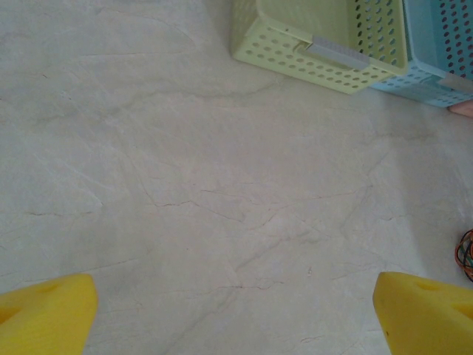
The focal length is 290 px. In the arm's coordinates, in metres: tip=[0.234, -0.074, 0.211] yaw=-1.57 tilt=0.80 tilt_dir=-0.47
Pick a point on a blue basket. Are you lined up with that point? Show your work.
Blue basket: pixel (437, 80)
Where the gripper would land if lowered straight down: (142, 263)
Error right in the image ~ 0.360 m
Error up in the image ~ 0.233 m
Image right, in the arm's axes = (cos(yaw), sin(yaw)) = (cos(-1.57), sin(-1.57)) = (0.001, -1.000)
Image up, in the arm's axes = (-sin(yaw), cos(yaw)) = (1.000, 0.001)
Move = error right * image right + error up * image up = 0.360 * (0.001, -1.000) + 0.233 * (1.000, 0.001) = (0.233, -0.360) m
New position = tip + move = (0.234, -0.074) + (0.233, -0.360) = (0.467, -0.434) m
Length of the move = sqrt(0.233**2 + (-0.360)**2) = 0.429 m
Lined up (within 0.02 m)? 0.429 >= 0.02, so no
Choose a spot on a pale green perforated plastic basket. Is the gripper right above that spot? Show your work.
Pale green perforated plastic basket: pixel (353, 51)
Where the gripper would land if lowered straight down: (142, 263)
Error right in the image ~ 0.188 m
Error up in the image ~ 0.216 m
Image right, in the arm's axes = (cos(yaw), sin(yaw)) = (cos(-1.57), sin(-1.57)) = (0.001, -1.000)
Image up, in the arm's axes = (-sin(yaw), cos(yaw)) = (1.000, 0.001)
Move = error right * image right + error up * image up = 0.188 * (0.001, -1.000) + 0.216 * (1.000, 0.001) = (0.216, -0.188) m
New position = tip + move = (0.234, -0.074) + (0.216, -0.188) = (0.450, -0.262) m
Length of the move = sqrt(0.216**2 + (-0.188)**2) = 0.286 m
Lined up (within 0.02 m)? 0.286 >= 0.02, so no
